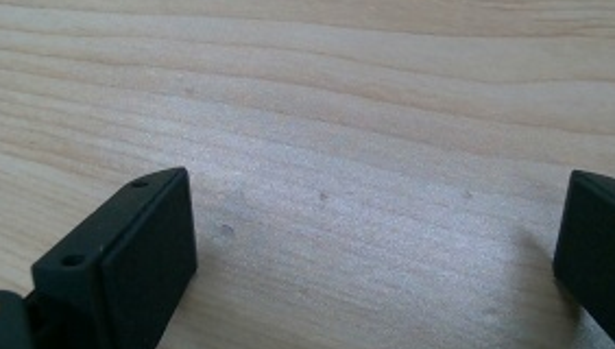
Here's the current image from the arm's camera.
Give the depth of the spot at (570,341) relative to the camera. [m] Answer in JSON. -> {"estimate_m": 0.09}
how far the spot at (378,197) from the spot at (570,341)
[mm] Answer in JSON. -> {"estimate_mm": 48}
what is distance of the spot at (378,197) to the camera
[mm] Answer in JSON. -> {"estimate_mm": 106}
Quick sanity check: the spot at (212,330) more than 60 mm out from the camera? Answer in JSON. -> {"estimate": true}
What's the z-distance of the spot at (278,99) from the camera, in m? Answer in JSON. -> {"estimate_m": 0.12}
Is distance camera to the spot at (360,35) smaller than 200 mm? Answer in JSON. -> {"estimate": true}
